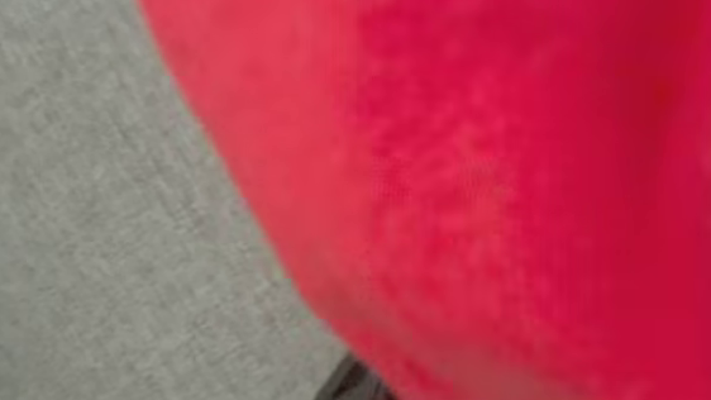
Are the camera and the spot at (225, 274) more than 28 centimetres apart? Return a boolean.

False

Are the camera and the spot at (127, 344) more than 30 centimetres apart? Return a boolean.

False

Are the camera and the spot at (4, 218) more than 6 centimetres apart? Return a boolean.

True

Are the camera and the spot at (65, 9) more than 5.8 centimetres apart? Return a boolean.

True

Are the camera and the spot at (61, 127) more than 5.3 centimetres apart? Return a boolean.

True

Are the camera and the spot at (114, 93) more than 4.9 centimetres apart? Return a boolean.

True

